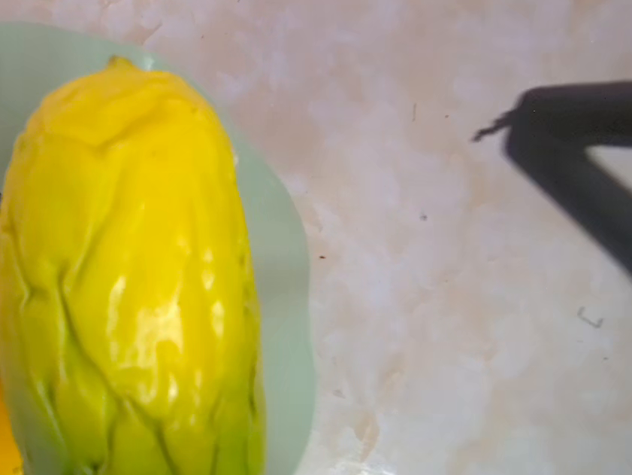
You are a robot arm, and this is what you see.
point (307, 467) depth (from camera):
0.254 meters
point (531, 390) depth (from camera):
0.314 meters
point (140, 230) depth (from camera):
0.069 meters
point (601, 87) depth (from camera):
0.118 meters
